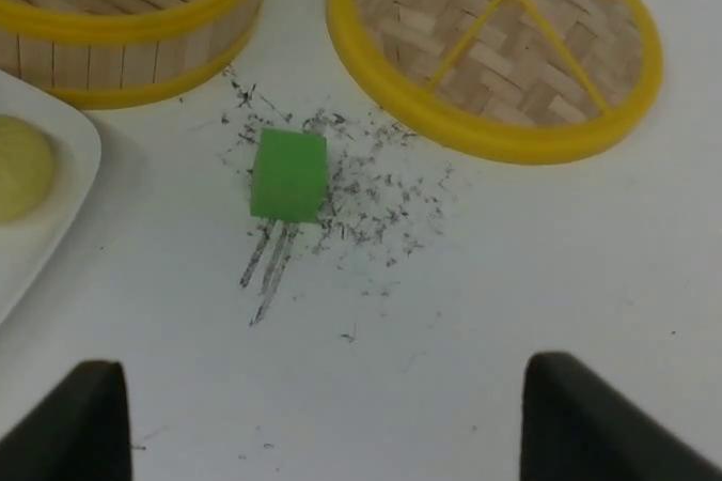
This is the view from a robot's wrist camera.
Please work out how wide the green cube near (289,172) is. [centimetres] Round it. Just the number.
4
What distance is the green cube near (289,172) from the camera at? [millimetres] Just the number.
497
